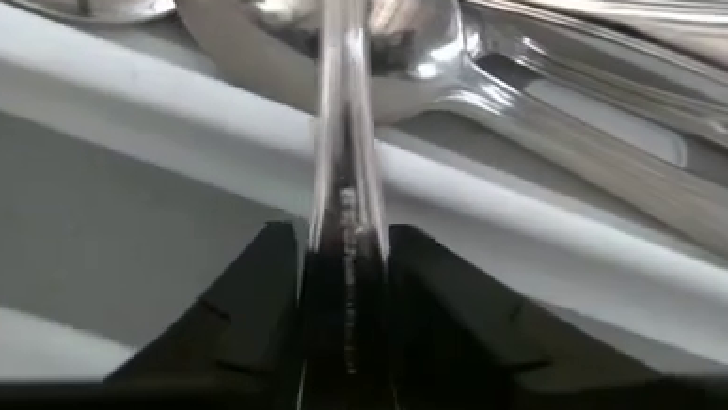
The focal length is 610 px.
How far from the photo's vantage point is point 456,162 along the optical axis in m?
0.121

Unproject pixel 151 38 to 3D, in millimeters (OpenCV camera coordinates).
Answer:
(-37, -29, 100)

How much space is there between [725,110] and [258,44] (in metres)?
0.092

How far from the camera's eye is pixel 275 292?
77 millimetres

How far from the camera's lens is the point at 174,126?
10.3cm

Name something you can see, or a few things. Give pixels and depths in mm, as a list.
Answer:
- silverware handle (341, 100): 98 mm

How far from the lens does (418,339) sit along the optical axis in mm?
87

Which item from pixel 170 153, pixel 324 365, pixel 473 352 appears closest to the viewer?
pixel 473 352

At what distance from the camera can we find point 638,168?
0.422ft

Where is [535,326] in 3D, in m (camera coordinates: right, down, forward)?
(0.019, 0.013, 0.072)

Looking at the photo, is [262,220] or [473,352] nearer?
[473,352]

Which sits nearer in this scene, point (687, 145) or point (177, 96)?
point (177, 96)

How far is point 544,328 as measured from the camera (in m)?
0.072

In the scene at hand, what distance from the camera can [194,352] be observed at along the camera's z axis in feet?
0.202

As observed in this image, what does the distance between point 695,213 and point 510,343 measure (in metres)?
0.083

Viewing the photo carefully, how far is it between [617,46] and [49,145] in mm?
109

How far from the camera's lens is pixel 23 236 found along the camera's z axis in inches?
4.36

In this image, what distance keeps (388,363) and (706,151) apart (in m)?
0.085
